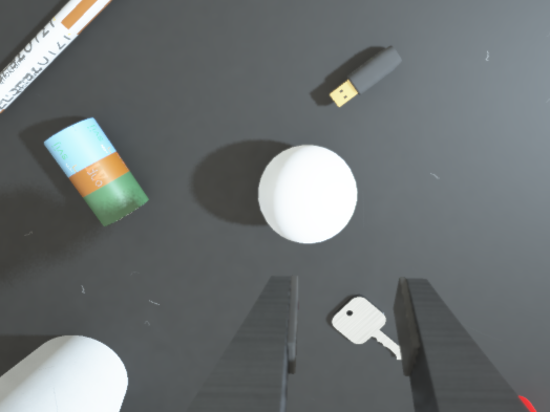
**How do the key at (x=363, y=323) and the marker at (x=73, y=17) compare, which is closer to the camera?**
The marker.

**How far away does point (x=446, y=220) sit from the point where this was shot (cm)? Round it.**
24 cm.

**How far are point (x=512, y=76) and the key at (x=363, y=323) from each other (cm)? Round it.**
16 cm.

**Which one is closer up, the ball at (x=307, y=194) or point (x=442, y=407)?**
Point (x=442, y=407).

